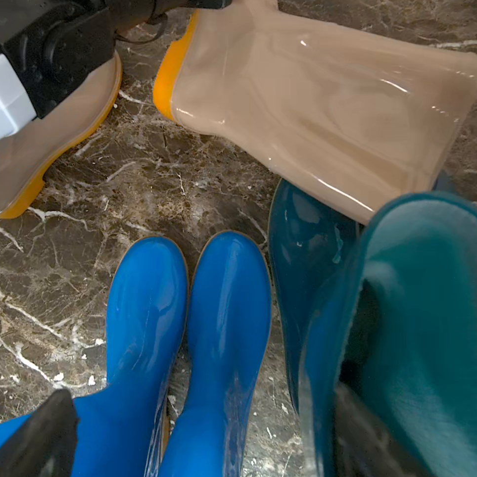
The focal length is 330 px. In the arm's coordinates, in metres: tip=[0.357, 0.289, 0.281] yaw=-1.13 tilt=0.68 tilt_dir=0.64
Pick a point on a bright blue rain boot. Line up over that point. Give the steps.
Bright blue rain boot: pixel (229, 313)
Where the gripper would land: (239, 324)
Offset right in the image ≈ -0.009 m
Offset up in the image ≈ 0.009 m
Image right, in the arm's axes = (cos(yaw), sin(yaw)) = (cos(-1.13), sin(-1.13)) = (0.427, -0.904)
Image up, in the arm's axes = (-sin(yaw), cos(yaw)) = (0.904, 0.427)
Move = offset right · image right + offset up · image up = -0.009 · (0.427, -0.904) + 0.009 · (0.904, 0.427) = (0.004, 0.012) m
Target = tip + move = (0.357, 0.289) + (0.004, 0.012) = (0.361, 0.301) m
Length of the move = √(0.004² + 0.012²) = 0.013 m
Lined up to begin with (within 0.02 m)? 0.013 < 0.02, so yes
